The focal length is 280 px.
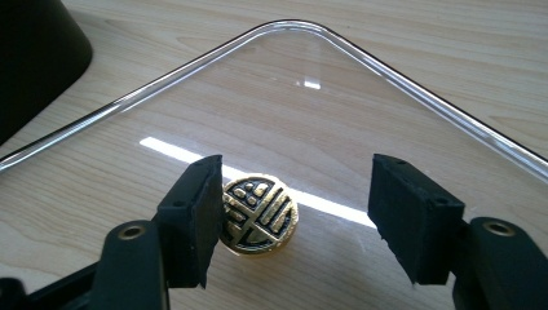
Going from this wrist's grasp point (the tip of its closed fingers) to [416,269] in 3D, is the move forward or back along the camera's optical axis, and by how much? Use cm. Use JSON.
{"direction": "back", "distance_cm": 4.5}

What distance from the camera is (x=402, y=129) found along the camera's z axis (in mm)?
159

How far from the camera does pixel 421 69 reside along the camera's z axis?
0.184 m

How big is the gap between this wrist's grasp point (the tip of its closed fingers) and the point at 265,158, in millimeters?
45

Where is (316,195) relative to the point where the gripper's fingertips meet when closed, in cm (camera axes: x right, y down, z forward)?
(1.2, 1.4, 2.9)

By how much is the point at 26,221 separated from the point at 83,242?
3.6 centimetres

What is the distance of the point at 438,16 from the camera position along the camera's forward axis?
8.39 inches

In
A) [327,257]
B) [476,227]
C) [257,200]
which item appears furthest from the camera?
[327,257]

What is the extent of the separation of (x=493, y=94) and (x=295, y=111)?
120 millimetres

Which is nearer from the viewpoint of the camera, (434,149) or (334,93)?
(434,149)

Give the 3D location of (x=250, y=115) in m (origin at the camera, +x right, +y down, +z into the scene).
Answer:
(-0.014, -0.024, 0.172)

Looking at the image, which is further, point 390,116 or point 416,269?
point 390,116

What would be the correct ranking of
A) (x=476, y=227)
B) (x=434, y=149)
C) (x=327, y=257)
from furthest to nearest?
(x=434, y=149)
(x=327, y=257)
(x=476, y=227)

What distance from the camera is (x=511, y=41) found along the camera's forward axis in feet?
0.630

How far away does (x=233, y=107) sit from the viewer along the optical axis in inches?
6.94

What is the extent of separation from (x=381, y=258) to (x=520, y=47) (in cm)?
18.1

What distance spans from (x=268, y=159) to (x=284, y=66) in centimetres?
7.5

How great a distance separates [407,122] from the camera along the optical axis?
0.162 metres

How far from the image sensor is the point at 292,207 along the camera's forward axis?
9.5 centimetres

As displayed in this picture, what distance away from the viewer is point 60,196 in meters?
0.150

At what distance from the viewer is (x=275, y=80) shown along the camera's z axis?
7.36 inches

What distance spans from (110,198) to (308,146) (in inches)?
4.31

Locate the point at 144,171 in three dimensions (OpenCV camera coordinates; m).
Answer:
(-0.072, 0.009, 0.156)

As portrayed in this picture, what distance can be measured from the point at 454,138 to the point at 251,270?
5.04 inches

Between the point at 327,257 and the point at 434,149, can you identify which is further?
the point at 434,149

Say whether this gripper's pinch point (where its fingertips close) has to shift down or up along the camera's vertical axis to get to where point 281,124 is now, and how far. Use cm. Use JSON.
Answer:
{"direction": "up", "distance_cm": 2.4}

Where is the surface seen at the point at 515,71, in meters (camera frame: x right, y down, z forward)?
(0.153, -0.053, 0.177)
